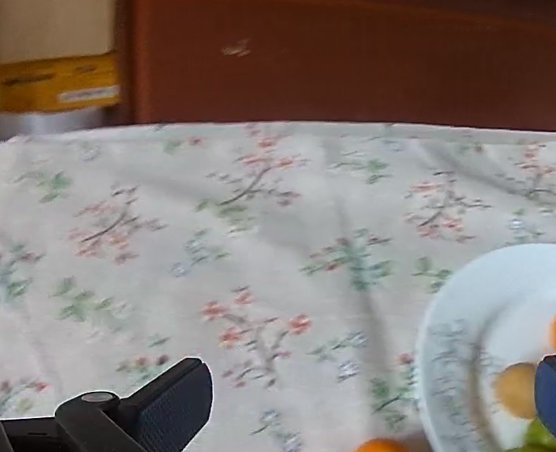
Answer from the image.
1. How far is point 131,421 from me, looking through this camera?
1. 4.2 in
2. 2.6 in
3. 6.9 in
1
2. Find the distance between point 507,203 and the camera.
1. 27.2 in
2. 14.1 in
2
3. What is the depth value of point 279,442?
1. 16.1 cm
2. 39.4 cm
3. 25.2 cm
3
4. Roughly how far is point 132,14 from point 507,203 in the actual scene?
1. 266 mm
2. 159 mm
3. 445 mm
1
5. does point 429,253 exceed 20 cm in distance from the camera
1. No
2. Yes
2
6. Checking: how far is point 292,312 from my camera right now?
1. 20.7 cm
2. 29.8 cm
2
